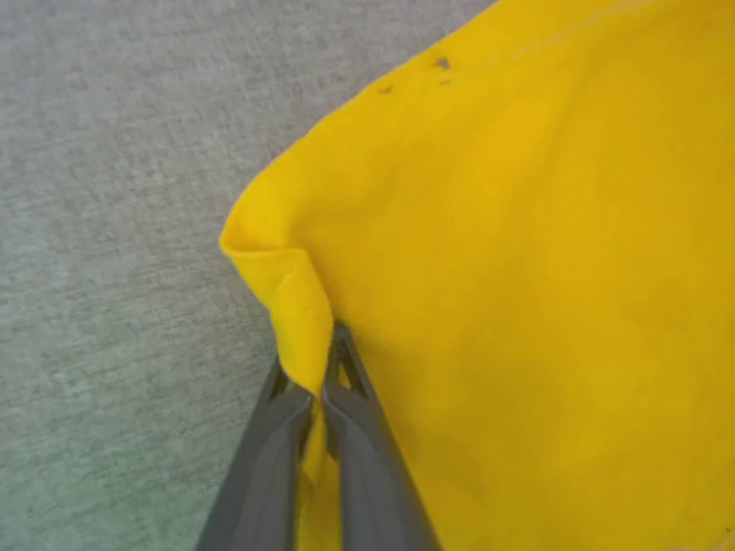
Query: Which is more close to camera, pixel x=440, y=419 or pixel x=595, y=8?
Result: pixel x=440, y=419
Query: What distance separates pixel x=179, y=118 from the camera? Roughly is fine.
Result: 10 cm
Query: Tell me how far into the scene pixel x=189, y=450 sits, measured from the camera. Roughly is fine.
Result: 9 cm
Query: Quick one: depth of pixel x=472, y=490? Roughly is fine.
Result: 10 cm
Query: Could you tell me how far apart pixel x=440, y=419 and pixel x=179, y=118 really are? Roughly is fine.
Result: 10 cm
